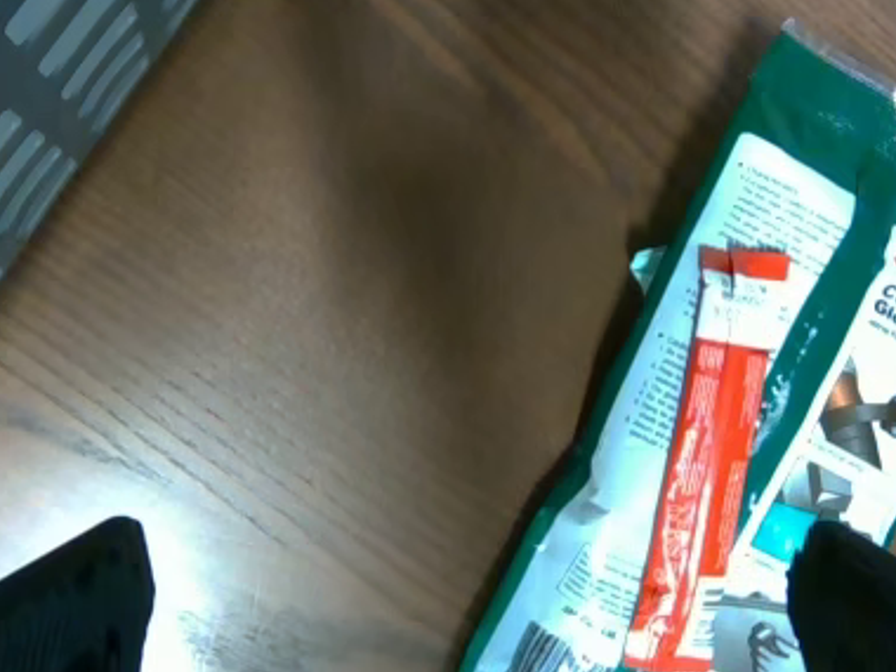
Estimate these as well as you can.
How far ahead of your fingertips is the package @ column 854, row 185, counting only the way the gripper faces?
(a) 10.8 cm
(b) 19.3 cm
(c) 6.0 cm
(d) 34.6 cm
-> (b) 19.3 cm
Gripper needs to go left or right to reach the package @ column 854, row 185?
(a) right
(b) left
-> (a) right
